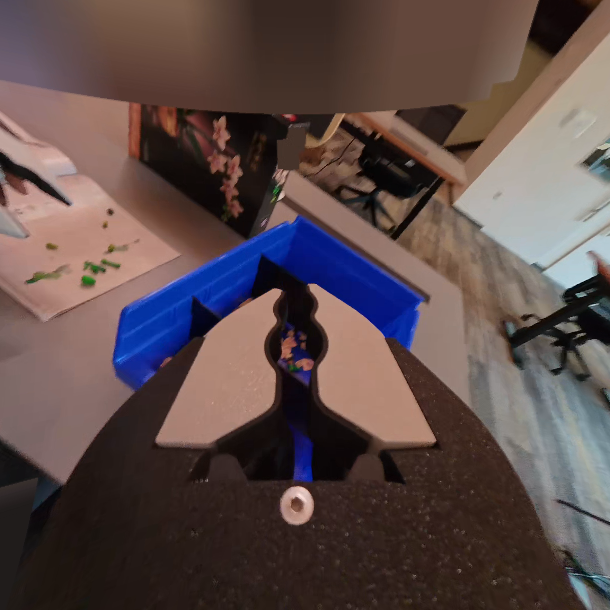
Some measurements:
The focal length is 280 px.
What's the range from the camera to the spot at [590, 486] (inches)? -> Somewhere near 62.4 in.
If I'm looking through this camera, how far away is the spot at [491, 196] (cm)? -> Estimated at 407.3 cm.
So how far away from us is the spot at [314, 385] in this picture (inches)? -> That's 3.0 in.
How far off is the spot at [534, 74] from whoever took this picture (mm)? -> 4678 mm or so.
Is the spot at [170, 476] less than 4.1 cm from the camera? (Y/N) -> N
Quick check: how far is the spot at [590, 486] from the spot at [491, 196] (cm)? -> Around 372.3 cm, point to point.
